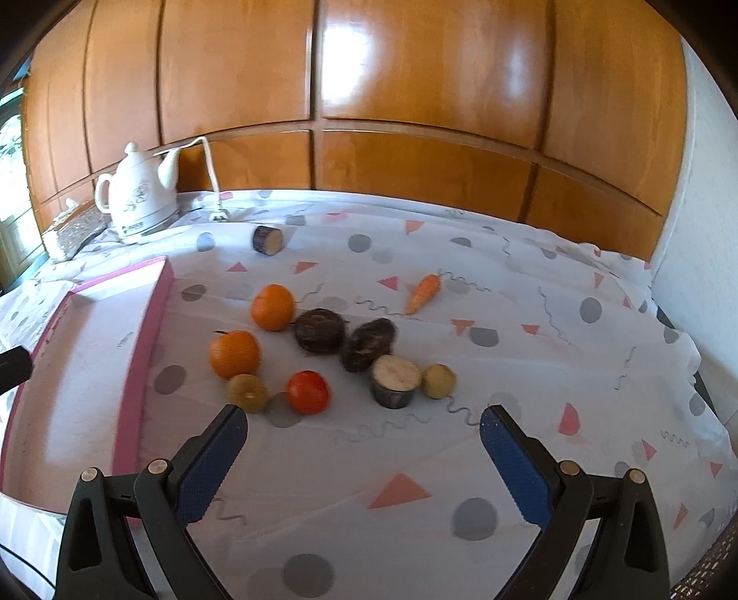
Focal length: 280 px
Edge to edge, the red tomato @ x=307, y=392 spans 0.030 meters.
